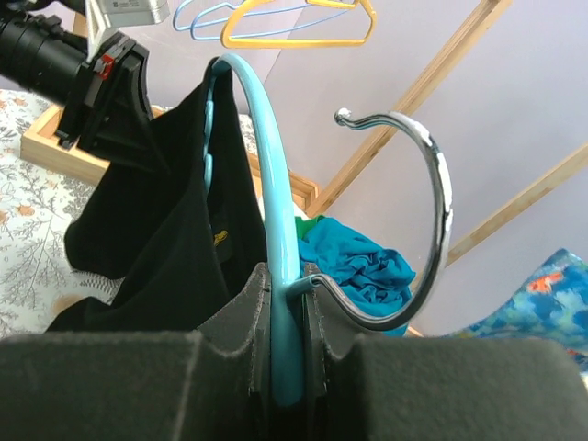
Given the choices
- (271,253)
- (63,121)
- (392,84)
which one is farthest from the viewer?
(392,84)

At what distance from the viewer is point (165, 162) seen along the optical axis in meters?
0.37

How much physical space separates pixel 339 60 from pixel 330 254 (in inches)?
22.02

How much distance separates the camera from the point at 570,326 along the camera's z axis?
0.677 feet

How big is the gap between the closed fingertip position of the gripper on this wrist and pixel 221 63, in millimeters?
139

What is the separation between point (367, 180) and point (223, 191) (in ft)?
2.22

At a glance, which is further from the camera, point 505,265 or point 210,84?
point 505,265

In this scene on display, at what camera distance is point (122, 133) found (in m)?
0.33

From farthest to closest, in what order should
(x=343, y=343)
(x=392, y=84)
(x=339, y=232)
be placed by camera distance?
(x=392, y=84) > (x=339, y=232) > (x=343, y=343)

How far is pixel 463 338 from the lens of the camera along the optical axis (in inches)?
1.34

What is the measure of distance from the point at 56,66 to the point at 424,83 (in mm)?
530

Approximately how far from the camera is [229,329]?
80 millimetres

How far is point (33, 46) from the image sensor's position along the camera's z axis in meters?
0.28

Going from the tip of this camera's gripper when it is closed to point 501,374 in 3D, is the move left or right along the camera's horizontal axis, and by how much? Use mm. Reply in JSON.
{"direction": "right", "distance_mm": 20}

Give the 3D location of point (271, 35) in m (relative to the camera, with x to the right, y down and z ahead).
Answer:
(-0.060, -0.499, 0.946)

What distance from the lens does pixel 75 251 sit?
0.47 metres

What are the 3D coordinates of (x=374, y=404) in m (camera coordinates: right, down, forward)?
(0.007, 0.017, 0.033)

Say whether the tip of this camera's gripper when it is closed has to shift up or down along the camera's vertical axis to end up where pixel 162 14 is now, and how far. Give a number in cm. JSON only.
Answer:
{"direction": "up", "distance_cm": 18.2}

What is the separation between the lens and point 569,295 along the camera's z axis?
20.9 cm

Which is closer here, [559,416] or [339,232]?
[559,416]

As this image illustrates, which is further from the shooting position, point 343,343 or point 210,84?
point 210,84

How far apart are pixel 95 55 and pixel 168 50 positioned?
62.6cm

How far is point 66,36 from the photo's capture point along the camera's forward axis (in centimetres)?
29.4

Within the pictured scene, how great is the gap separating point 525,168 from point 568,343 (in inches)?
20.53

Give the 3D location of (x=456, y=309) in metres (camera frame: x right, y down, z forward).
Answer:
(0.333, 0.174, 0.737)

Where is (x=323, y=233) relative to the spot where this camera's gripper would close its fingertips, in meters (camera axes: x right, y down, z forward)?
(0.049, -0.004, 0.432)

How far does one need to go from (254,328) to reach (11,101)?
2.642 ft
